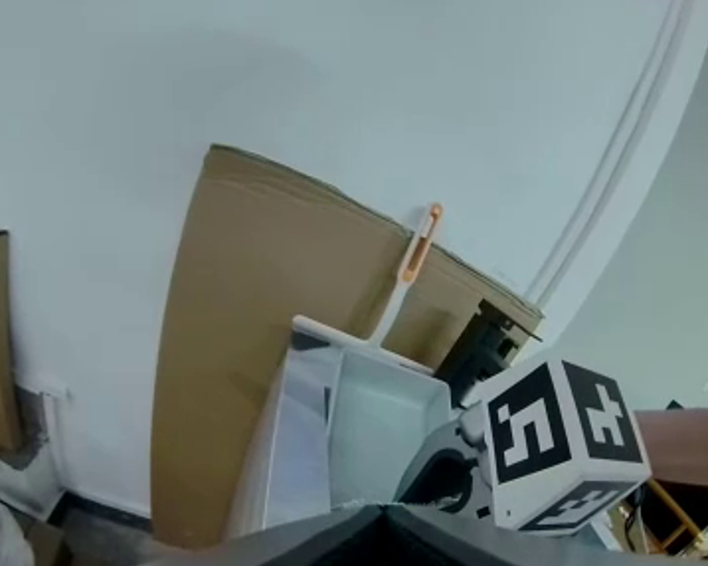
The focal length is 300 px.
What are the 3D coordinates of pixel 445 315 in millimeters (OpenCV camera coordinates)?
(156, 52, 492)

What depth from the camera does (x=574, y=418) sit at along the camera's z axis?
0.103 meters

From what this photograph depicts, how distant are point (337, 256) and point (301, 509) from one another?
34.7 centimetres

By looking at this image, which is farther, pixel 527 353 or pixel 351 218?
pixel 527 353

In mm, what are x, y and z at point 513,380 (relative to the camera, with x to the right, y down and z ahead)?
(91, 52, 149)

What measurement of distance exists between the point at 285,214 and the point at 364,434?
0.318m

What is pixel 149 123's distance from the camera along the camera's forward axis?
1.268 feet

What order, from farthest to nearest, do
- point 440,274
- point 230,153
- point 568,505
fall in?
point 440,274 > point 230,153 > point 568,505

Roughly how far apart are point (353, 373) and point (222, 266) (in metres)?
0.257

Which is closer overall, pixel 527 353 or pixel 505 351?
pixel 505 351

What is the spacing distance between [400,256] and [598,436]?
38.1 cm

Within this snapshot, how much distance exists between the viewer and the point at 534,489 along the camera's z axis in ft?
0.330

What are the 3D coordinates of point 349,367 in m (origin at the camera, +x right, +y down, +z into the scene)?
(-0.007, 0.101, 0.349)

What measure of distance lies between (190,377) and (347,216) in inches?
14.98

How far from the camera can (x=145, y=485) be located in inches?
21.51

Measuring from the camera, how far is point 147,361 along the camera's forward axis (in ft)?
1.551

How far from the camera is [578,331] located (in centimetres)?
73.1

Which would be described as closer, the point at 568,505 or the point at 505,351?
the point at 568,505

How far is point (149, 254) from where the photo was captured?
0.433 metres

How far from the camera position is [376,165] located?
444 millimetres

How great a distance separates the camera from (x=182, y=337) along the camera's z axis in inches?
18.21

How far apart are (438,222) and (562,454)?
39.4 centimetres

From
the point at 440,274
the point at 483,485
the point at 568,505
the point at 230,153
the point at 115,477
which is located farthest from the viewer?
the point at 115,477
